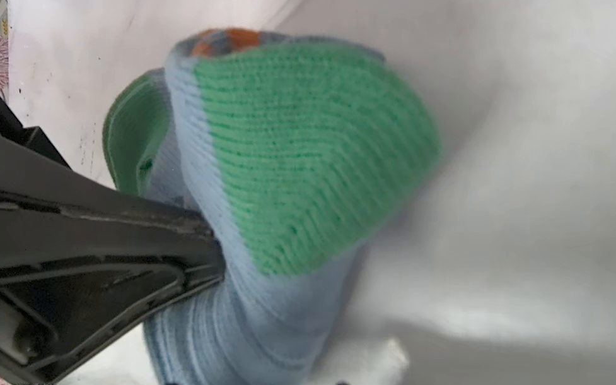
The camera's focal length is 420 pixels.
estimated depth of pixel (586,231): 3.0in.
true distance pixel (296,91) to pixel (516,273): 2.0in.
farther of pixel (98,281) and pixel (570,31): Pixel (98,281).
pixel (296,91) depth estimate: 2.9in.
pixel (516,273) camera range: 3.3in.
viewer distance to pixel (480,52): 3.2in.
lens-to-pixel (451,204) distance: 3.6in.
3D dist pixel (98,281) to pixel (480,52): 4.5in.
